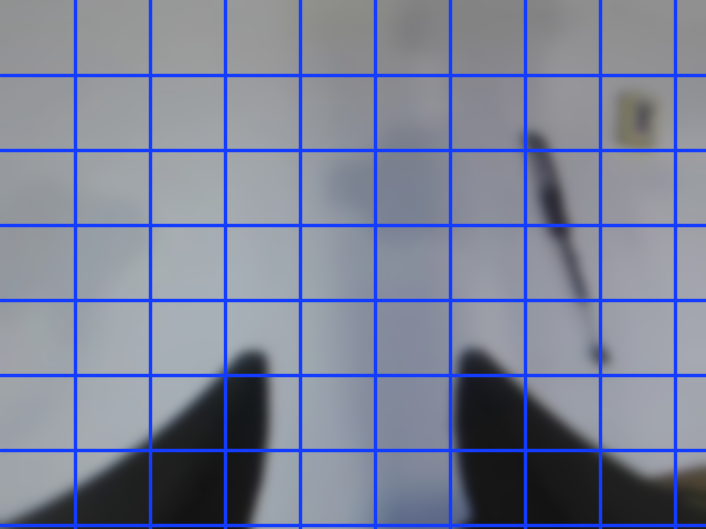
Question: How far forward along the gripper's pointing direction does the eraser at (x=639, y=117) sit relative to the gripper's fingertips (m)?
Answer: Around 0.261 m

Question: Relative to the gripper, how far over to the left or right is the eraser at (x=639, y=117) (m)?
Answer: 0.181 m to the right

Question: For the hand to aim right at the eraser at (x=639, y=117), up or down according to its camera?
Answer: Up

